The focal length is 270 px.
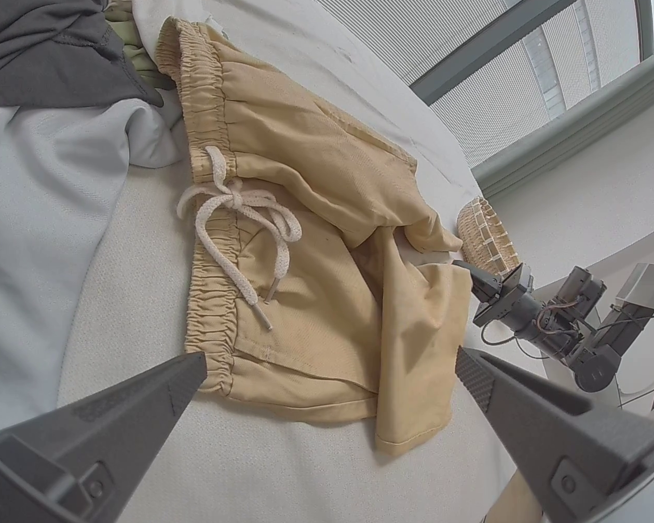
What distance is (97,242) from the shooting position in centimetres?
12.3

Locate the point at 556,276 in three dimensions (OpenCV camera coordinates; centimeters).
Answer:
(158.0, 15.3, 151.7)

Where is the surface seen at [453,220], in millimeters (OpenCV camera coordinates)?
(298, -92, 591)

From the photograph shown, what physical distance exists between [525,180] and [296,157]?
2.154 meters

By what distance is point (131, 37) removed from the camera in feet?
0.477

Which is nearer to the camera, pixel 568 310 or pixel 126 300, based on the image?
pixel 126 300

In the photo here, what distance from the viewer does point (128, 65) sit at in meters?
0.141

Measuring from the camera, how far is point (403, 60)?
1100 millimetres

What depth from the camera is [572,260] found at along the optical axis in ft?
4.727

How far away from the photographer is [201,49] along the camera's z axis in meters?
0.147

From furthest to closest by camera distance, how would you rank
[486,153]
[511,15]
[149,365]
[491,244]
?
[486,153], [511,15], [491,244], [149,365]

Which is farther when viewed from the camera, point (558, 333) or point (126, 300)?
point (558, 333)

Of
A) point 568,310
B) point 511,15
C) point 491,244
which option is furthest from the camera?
point 511,15

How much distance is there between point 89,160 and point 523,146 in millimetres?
2019

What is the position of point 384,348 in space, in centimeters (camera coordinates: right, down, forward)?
(4.8, 7.4, 22.4)

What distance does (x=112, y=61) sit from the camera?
0.127 m

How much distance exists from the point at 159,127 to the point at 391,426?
291 millimetres

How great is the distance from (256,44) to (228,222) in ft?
1.027

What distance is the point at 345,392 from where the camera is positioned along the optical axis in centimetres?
20.3

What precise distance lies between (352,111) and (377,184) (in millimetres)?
311

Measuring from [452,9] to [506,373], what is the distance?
1.534m

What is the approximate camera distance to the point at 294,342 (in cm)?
18.7

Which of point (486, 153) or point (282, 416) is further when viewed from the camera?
point (486, 153)
